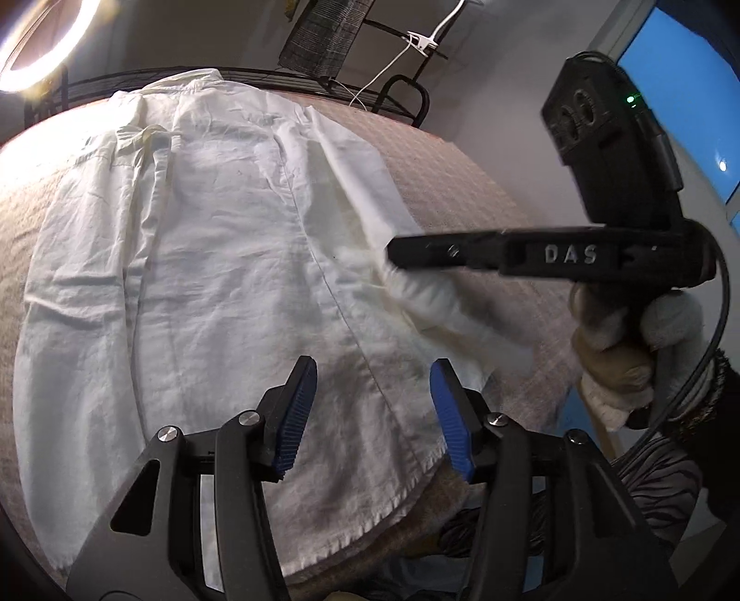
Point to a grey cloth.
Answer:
(323, 33)

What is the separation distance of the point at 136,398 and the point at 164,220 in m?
0.133

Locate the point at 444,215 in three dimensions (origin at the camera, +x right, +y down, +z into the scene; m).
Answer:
(0.097, -0.106, 0.357)

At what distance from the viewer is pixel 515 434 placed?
2.71 inches

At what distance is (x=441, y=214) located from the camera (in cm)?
35.4

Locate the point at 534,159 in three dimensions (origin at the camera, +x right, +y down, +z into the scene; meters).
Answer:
(0.687, -0.572, 0.951)

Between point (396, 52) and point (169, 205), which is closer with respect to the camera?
point (169, 205)

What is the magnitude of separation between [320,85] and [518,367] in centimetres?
110.4

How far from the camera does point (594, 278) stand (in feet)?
0.238

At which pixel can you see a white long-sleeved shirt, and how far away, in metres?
[194, 258], 0.168 metres

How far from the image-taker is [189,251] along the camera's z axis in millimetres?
169

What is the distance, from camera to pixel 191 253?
16.9cm

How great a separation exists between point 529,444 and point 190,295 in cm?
18.7

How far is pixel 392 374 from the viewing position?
0.184 m

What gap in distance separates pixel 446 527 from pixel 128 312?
24.1 centimetres

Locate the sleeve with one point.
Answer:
[365, 184]

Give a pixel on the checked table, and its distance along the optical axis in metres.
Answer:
(443, 175), 0.454 metres

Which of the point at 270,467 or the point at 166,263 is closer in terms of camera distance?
the point at 270,467

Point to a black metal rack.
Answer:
(397, 93)

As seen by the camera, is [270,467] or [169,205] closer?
[270,467]

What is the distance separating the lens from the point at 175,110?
0.789 ft

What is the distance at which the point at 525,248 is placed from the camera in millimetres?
84
